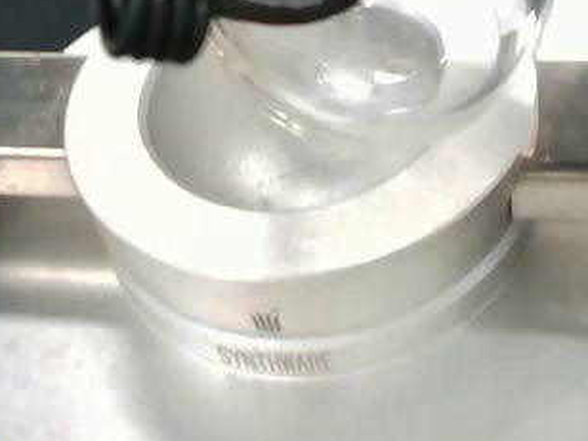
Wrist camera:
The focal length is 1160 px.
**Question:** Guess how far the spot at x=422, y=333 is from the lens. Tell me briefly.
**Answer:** In this image, the depth of the spot at x=422, y=333 is roughly 0.184 metres.

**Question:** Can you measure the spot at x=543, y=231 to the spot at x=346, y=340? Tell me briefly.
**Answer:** A string stretched from the spot at x=543, y=231 to the spot at x=346, y=340 would measure 0.041 metres.

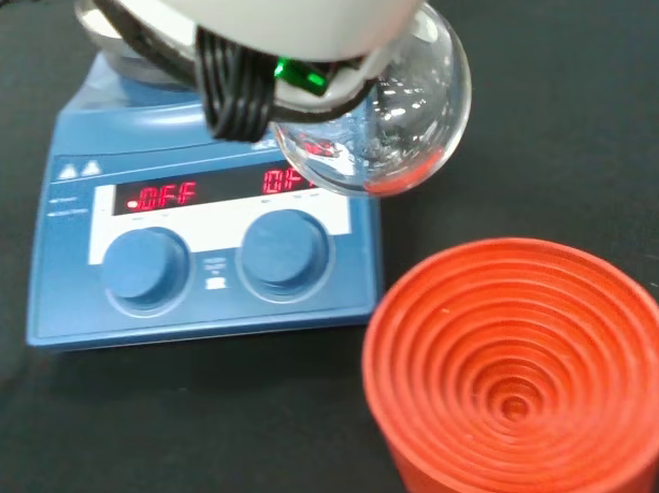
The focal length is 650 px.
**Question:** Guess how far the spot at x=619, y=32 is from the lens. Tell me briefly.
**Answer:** In this image, the depth of the spot at x=619, y=32 is roughly 0.384 metres.

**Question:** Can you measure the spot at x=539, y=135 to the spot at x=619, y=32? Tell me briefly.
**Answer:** A string stretched from the spot at x=539, y=135 to the spot at x=619, y=32 would measure 0.099 metres.

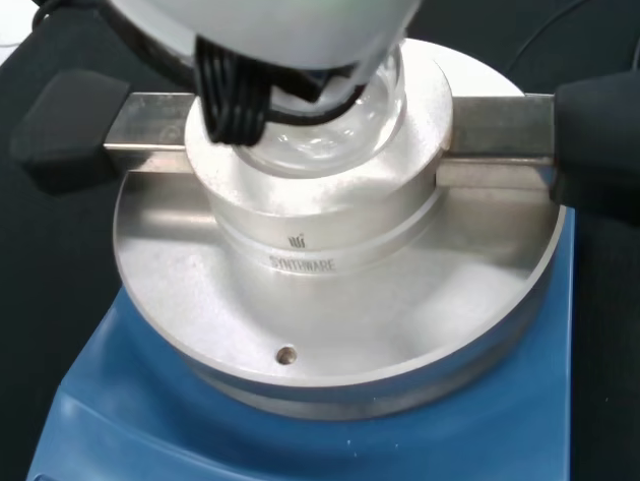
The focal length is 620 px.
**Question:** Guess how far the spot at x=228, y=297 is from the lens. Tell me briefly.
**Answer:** In this image, the depth of the spot at x=228, y=297 is roughly 0.180 metres.

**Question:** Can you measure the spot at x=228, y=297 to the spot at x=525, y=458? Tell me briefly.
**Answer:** A string stretched from the spot at x=228, y=297 to the spot at x=525, y=458 would measure 0.095 metres.

